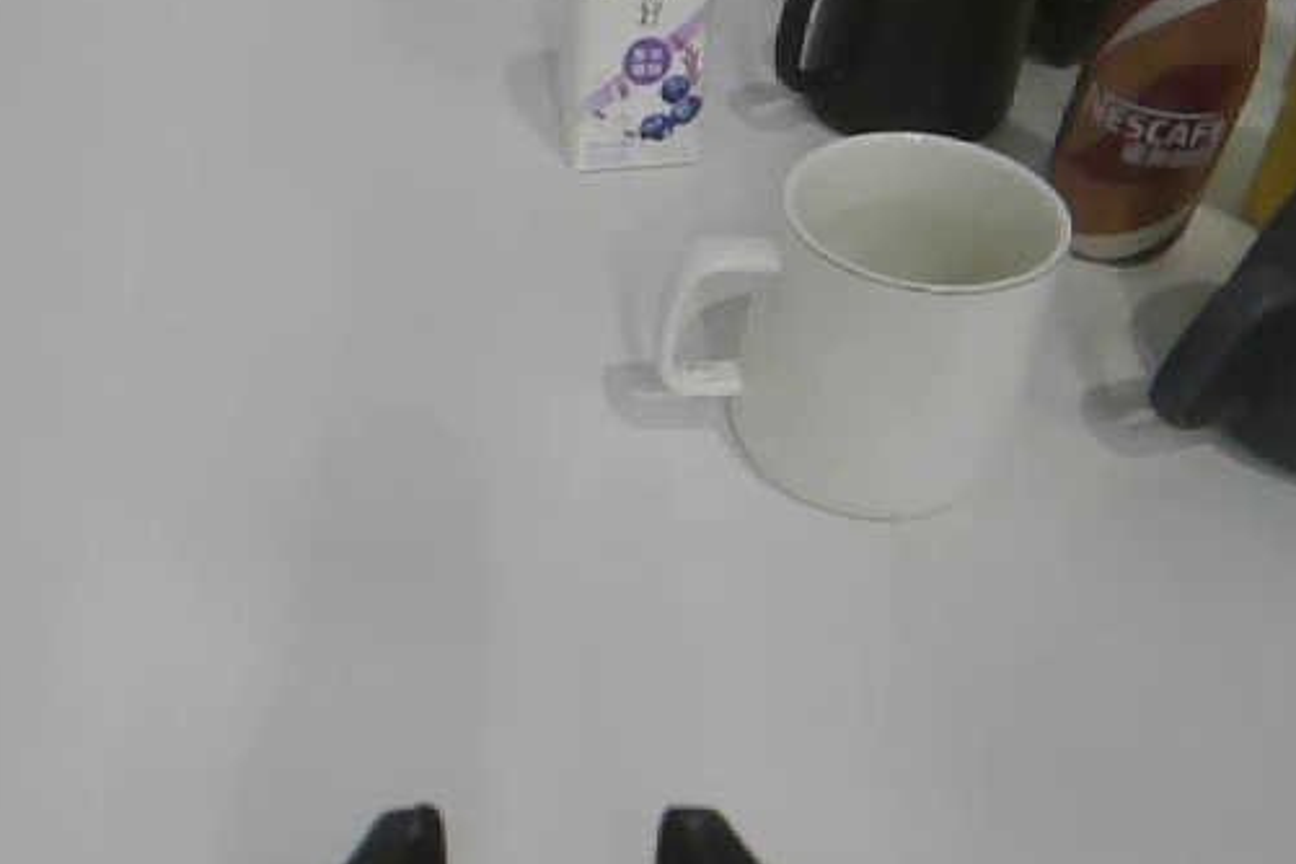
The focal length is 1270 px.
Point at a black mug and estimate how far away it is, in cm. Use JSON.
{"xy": [922, 58], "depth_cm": 51.8}
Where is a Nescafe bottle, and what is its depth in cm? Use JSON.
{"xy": [1170, 71], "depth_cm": 44.1}
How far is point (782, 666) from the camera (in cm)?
36.0
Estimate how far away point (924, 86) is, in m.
0.526
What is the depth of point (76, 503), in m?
0.399
